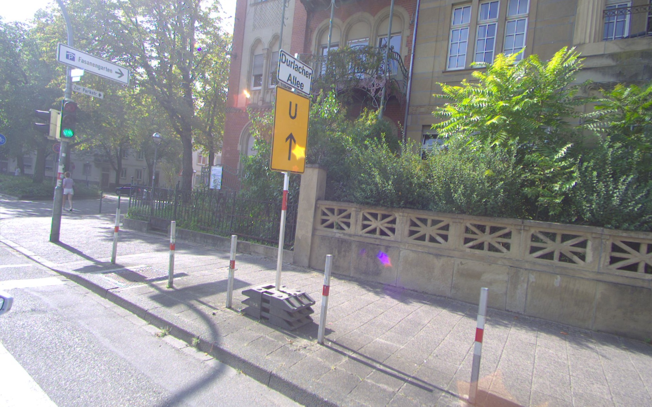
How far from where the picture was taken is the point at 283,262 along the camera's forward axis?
717 centimetres

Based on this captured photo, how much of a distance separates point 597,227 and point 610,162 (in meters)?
0.98

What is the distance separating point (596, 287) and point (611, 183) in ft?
5.40

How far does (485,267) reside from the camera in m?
5.26

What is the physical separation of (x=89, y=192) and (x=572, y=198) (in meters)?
31.2

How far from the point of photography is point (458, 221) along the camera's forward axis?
5.49 m

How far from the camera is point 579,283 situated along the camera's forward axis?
466 cm

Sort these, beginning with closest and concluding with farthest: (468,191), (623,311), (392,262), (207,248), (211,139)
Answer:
(623,311)
(468,191)
(392,262)
(207,248)
(211,139)

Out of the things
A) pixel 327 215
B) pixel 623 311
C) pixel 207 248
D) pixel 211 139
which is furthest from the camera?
pixel 211 139

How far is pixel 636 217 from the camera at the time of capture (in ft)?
15.1

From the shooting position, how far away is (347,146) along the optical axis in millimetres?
7271

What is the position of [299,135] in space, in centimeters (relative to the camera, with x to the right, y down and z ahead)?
(-33, -88, 399)

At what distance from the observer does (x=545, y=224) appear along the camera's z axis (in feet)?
19.3

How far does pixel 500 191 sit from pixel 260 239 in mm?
5029

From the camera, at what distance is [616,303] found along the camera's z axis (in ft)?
14.6

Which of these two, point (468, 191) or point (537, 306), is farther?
point (468, 191)

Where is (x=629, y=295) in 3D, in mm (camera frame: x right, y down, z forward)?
(3978, 1056, 4416)

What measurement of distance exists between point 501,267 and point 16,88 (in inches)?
1065

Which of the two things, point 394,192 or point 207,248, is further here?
point 207,248

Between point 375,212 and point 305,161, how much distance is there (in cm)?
250

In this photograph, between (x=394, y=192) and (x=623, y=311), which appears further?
(x=394, y=192)

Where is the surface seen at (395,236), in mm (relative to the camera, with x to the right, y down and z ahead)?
(1227, 423, 6034)

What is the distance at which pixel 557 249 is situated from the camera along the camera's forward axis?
4853 mm
